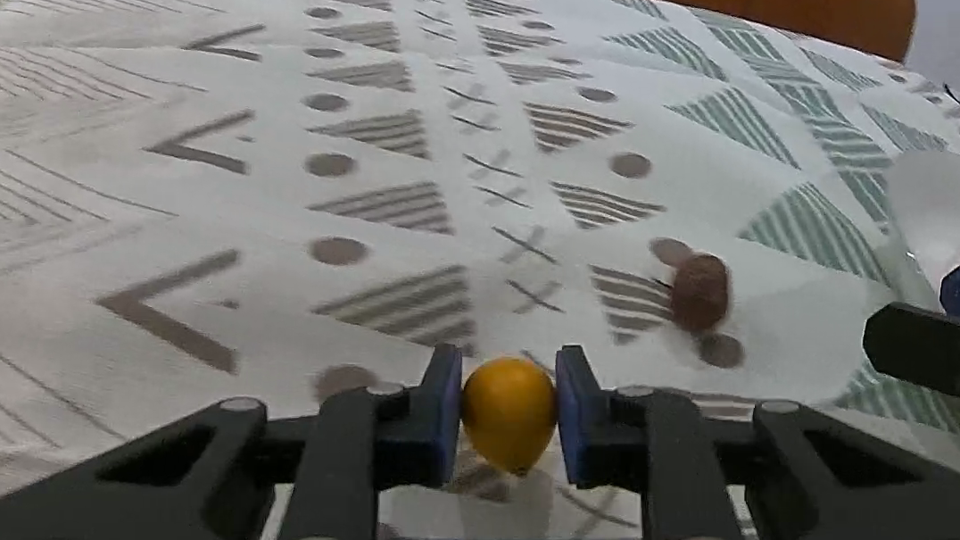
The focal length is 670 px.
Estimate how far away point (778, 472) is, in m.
0.08
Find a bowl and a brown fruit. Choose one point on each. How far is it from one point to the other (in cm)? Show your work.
Bowl: pixel (947, 202), depth: about 29.9 cm
Brown fruit: pixel (699, 299), depth: about 21.7 cm
Offset across the image: about 17.2 cm
Depth offset = 29.9 - 21.7 = 8.2 cm
Total distance = sqrt(offset across the image^2 + depth offset^2) = sqrt(17.2^2 + 8.2^2) = 19.1 cm
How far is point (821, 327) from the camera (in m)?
0.24
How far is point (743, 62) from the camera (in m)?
0.42
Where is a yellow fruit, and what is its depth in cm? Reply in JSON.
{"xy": [507, 408], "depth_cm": 12.5}
